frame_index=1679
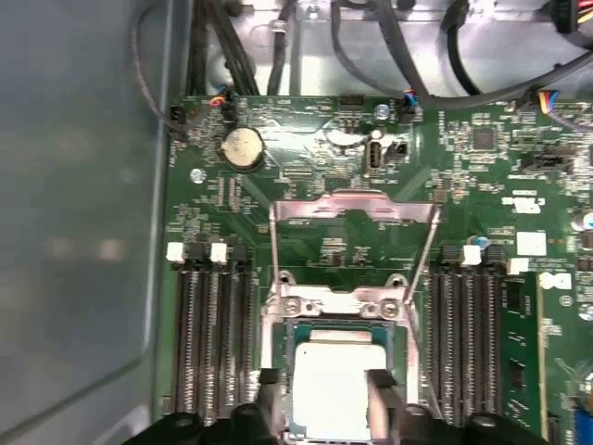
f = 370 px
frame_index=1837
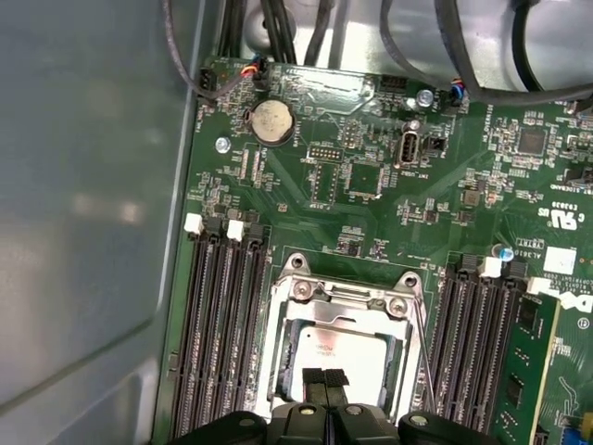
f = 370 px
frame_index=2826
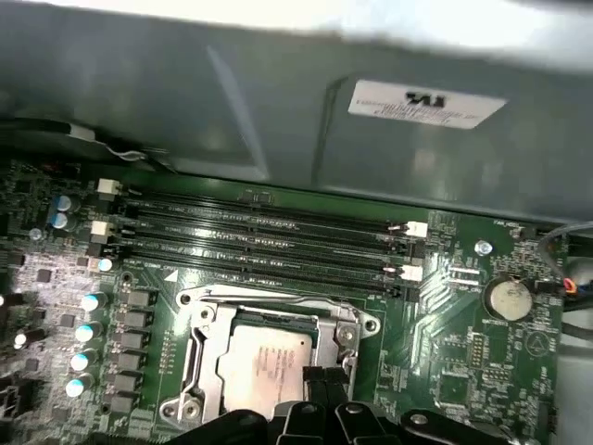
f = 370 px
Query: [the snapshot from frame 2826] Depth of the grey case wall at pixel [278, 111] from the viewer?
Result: approximately 95 millimetres
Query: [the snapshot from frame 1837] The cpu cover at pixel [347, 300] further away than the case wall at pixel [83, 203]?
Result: yes
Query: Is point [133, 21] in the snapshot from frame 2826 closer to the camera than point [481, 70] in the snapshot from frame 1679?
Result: yes
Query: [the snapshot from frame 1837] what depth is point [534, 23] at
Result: approximately 179 millimetres
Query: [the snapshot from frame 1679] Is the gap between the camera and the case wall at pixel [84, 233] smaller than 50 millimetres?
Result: no
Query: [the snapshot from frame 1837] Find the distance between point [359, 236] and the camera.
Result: approximately 180 millimetres
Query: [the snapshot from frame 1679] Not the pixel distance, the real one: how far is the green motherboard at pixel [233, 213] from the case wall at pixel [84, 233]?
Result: approximately 74 millimetres
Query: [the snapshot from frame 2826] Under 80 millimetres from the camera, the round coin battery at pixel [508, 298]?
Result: no
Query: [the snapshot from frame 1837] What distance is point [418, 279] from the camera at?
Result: approximately 177 millimetres
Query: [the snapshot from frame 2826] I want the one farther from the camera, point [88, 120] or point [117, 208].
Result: point [117, 208]
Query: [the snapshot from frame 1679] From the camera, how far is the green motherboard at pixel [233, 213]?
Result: approximately 187 millimetres
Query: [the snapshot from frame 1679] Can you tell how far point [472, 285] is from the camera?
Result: approximately 175 millimetres
